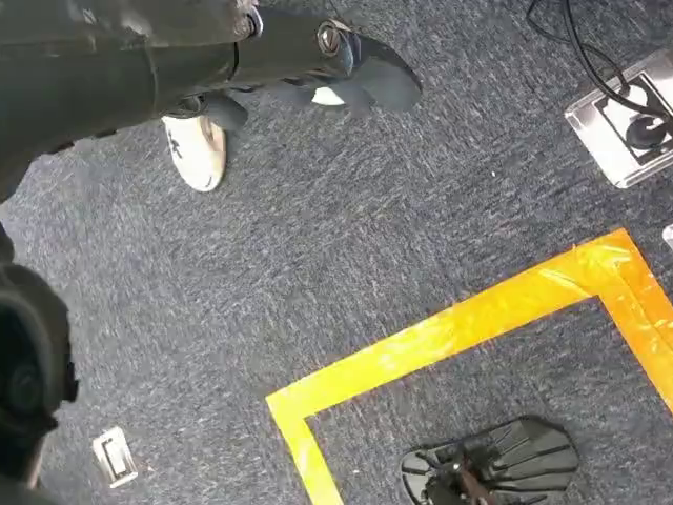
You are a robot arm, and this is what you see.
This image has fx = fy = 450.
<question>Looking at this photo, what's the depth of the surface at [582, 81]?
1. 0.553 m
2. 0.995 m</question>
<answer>1.</answer>
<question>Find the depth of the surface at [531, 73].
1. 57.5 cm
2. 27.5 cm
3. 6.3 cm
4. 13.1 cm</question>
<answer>1.</answer>
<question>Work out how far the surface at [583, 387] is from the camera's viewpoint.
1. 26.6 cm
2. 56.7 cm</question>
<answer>2.</answer>
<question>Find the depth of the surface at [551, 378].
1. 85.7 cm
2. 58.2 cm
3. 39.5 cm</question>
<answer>2.</answer>
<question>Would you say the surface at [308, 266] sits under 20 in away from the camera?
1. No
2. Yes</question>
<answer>1.</answer>
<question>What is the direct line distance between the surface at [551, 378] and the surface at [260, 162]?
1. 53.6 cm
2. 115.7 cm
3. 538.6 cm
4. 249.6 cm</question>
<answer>1.</answer>
